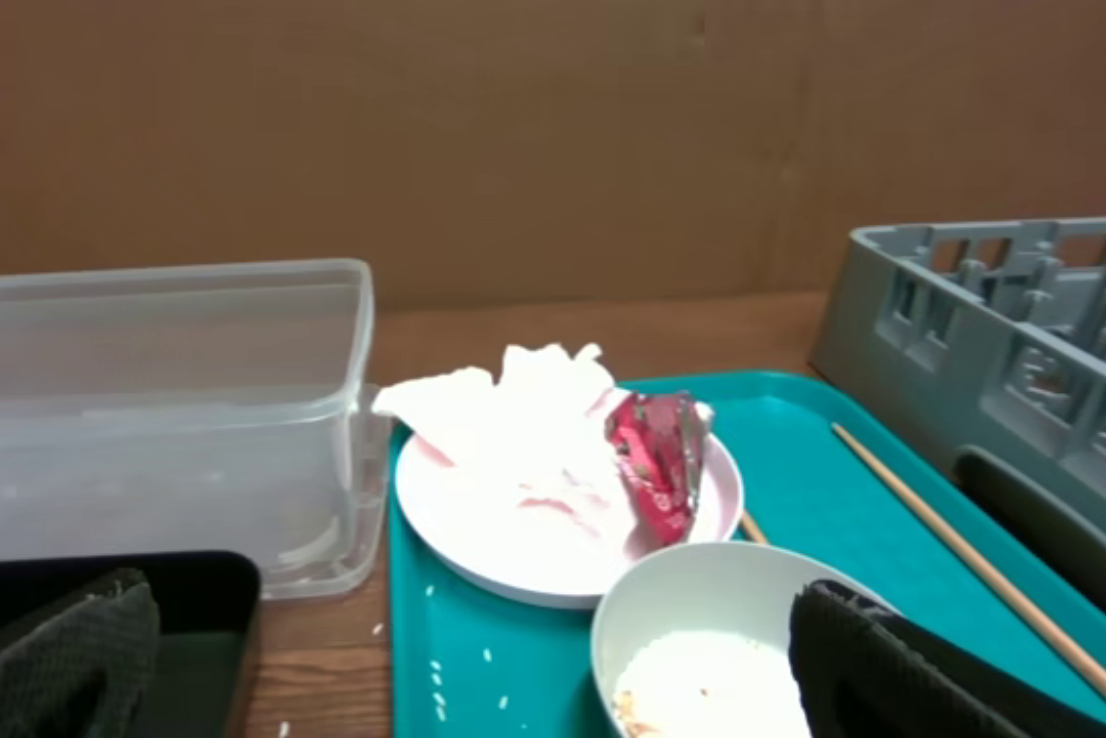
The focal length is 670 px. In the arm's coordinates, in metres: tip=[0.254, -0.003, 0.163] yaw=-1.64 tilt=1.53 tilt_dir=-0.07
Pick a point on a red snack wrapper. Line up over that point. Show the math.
Red snack wrapper: at (650, 439)
Going straight down, the gripper lands: below the picture
Offset right in the picture ≈ 0.100 m
Offset up in the picture ≈ 0.254 m
Picture right, in the arm's axes = (cos(yaw), sin(yaw)) = (cos(-1.64), sin(-1.64)) = (-0.069, -0.998)
Picture up, in the arm's axes = (-sin(yaw), cos(yaw)) = (0.998, -0.069)
Move = offset right · picture right + offset up · picture up = 0.100 · (-0.069, -0.998) + 0.254 · (0.998, -0.069) = (0.247, -0.117) m
Target = tip + move = (0.254, -0.003) + (0.247, -0.117) = (0.501, -0.120) m
Distance to move = √(0.247² + (-0.117)²) = 0.273 m
Lined up already (within 0.02 m)? 0.273 ≥ 0.02, so no
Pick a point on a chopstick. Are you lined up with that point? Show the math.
Chopstick: at (1070, 648)
Going straight down, the gripper lands: below the picture
Offset right in the picture ≈ 0.249 m
Offset up in the picture ≈ 0.122 m
Picture right, in the arm's axes = (cos(yaw), sin(yaw)) = (cos(-1.64), sin(-1.64)) = (-0.069, -0.998)
Picture up, in the arm's axes = (-sin(yaw), cos(yaw)) = (0.998, -0.069)
Move = offset right · picture right + offset up · picture up = 0.249 · (-0.069, -0.998) + 0.122 · (0.998, -0.069) = (0.105, -0.257) m
Target = tip + move = (0.254, -0.003) + (0.105, -0.257) = (0.359, -0.260) m
Distance to move = √(0.105² + (-0.257)²) = 0.278 m
Lined up (within 0.02 m)? 0.278 ≥ 0.02, so no
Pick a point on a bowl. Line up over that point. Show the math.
Bowl: at (717, 587)
Going straight down, the gripper lands: below the picture
Offset right in the picture ≈ 0.102 m
Offset up in the picture ≈ 0.135 m
Picture right, in the arm's axes = (cos(yaw), sin(yaw)) = (cos(-1.64), sin(-1.64)) = (-0.069, -0.998)
Picture up, in the arm's axes = (-sin(yaw), cos(yaw)) = (0.998, -0.069)
Move = offset right · picture right + offset up · picture up = 0.102 · (-0.069, -0.998) + 0.135 · (0.998, -0.069) = (0.128, -0.111) m
Target = tip + move = (0.254, -0.003) + (0.128, -0.111) = (0.382, -0.114) m
Distance to move = √(0.128² + (-0.111)²) = 0.169 m
Lined up already (within 0.02 m)? 0.169 ≥ 0.02, so no
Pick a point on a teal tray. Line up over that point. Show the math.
Teal tray: at (828, 513)
Going straight down, the gripper lands: below the picture
Offset right in the picture ≈ 0.191 m
Offset up in the picture ≈ 0.214 m
Picture right, in the arm's axes = (cos(yaw), sin(yaw)) = (cos(-1.64), sin(-1.64)) = (-0.069, -0.998)
Picture up, in the arm's axes = (-sin(yaw), cos(yaw)) = (0.998, -0.069)
Move = offset right · picture right + offset up · picture up = 0.191 · (-0.069, -0.998) + 0.214 · (0.998, -0.069) = (0.200, -0.205) m
Target = tip + move = (0.254, -0.003) + (0.200, -0.205) = (0.454, -0.208) m
Distance to move = √(0.200² + (-0.205)²) = 0.286 m
Lined up already (within 0.02 m)? 0.286 ≥ 0.02, so no
